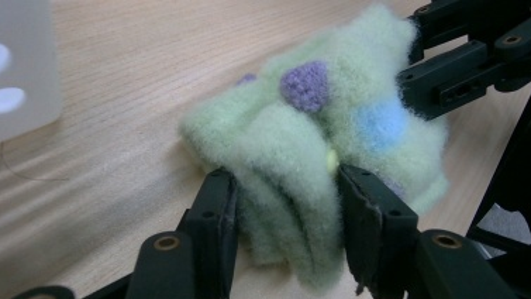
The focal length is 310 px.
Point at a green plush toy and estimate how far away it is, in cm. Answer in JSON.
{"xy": [309, 116], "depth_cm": 10.8}
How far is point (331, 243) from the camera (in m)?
0.089
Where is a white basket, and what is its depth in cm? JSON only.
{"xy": [13, 75], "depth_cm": 6.7}
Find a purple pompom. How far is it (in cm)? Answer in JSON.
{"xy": [303, 83], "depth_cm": 10.7}
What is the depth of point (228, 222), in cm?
7.7
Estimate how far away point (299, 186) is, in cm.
8.5
